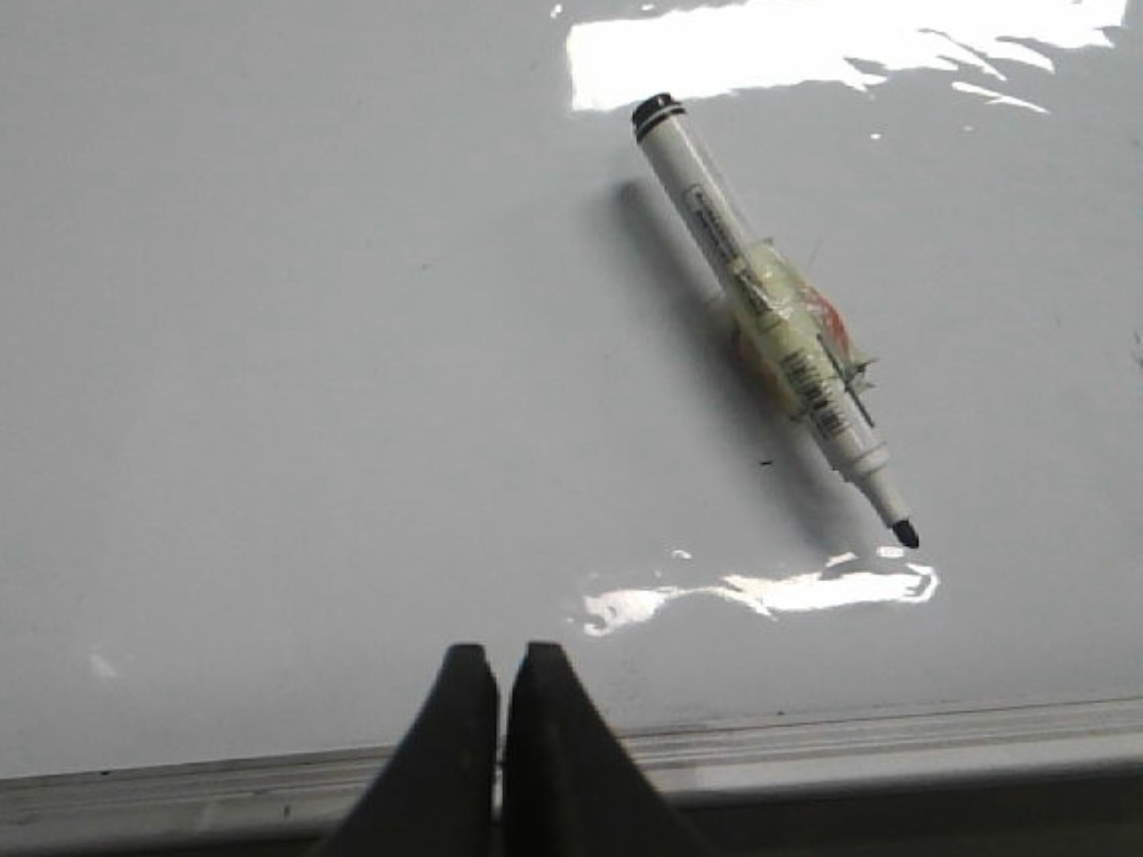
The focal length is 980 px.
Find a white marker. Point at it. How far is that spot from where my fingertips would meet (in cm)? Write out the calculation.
Where the fingertips would meet: pixel (500, 715), depth: about 11.6 cm
White marker: pixel (789, 323), depth: about 25.5 cm
Ahead = object depth - fingertip depth = 25.5 - 11.6 = 13.9 cm
Right of the fingertips: about 7.4 cm
Down from the fingertips: about -6.2 cm
Distance = sqrt(ahead^2 + right^2 + down^2) = sqrt(13.9^2 + 7.4^2 + (-6.2)^2) = 16.9 cm
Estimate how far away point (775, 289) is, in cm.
25.6
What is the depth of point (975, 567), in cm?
26.6
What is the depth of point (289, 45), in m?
0.306
